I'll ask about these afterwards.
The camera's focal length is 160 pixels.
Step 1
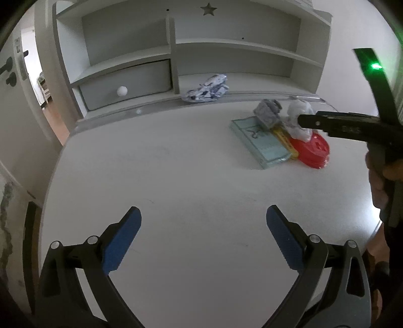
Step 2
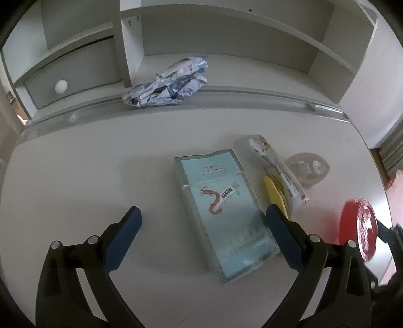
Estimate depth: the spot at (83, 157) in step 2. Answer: 132 millimeters
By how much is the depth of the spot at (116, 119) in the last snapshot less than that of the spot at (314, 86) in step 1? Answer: 224 millimeters
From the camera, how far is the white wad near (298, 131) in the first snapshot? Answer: 195 millimeters
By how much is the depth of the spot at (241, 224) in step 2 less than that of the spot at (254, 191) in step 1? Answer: 70 millimeters
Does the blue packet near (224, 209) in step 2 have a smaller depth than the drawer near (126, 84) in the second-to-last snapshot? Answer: Yes
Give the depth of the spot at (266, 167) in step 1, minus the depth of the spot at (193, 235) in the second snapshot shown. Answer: 87 millimeters
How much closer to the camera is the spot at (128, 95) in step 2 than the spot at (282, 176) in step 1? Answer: 38 millimeters
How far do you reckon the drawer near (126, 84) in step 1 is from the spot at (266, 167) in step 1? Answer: 326 millimeters
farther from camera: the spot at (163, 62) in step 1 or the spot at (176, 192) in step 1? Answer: The spot at (163, 62) in step 1
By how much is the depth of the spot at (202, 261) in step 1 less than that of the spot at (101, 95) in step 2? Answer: 55 millimeters
